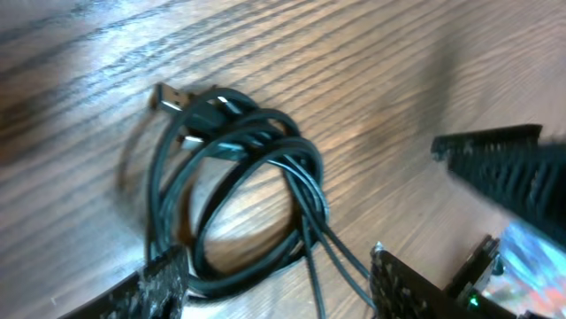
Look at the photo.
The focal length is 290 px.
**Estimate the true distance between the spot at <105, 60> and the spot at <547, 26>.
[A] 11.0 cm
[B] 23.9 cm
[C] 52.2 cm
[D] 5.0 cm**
[C]

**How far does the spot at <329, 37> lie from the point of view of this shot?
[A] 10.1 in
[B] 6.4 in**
[B]

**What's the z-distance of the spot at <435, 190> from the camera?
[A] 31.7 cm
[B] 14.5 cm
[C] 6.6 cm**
[A]

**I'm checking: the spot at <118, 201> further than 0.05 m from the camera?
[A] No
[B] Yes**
[B]

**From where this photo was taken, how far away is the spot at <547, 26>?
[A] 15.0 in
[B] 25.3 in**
[A]

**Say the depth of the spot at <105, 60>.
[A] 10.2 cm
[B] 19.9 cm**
[A]

